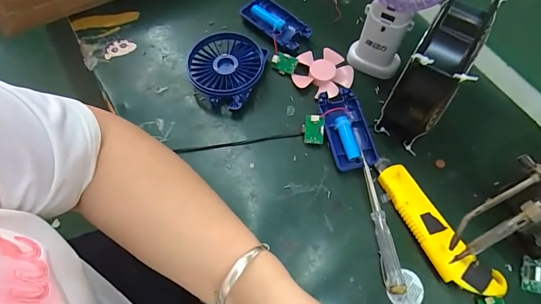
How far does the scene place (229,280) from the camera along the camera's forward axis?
28.1 cm

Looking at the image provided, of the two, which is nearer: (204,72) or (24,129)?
(24,129)

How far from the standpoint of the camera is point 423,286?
33.3 cm

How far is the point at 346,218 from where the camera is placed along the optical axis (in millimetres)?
358

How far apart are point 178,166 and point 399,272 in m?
0.226

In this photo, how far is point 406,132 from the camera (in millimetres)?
387

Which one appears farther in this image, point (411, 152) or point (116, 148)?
point (411, 152)

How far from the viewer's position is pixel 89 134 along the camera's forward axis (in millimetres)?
292

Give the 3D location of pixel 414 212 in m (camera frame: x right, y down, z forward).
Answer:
(0.139, 0.059, 0.347)

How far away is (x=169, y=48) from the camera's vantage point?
1.443ft

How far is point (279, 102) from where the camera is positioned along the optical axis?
0.420 m

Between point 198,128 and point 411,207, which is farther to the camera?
point 198,128

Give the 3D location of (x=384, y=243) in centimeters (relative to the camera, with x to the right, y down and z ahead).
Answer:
(10.7, 8.6, 33.9)

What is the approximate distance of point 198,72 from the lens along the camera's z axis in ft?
1.370

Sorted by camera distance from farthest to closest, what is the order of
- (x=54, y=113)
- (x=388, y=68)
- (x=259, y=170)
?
(x=388, y=68) > (x=259, y=170) > (x=54, y=113)

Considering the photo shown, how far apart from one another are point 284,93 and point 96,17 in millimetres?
268

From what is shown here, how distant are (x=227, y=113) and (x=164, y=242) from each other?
0.173m

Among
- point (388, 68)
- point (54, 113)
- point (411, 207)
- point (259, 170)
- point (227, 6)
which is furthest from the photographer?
point (227, 6)

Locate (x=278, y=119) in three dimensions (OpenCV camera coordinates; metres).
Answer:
(0.009, -0.037, 0.408)

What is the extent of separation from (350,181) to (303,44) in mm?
183

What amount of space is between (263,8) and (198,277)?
13.43 inches

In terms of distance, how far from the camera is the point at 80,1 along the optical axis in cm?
45.3

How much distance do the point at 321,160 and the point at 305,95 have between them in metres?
0.087
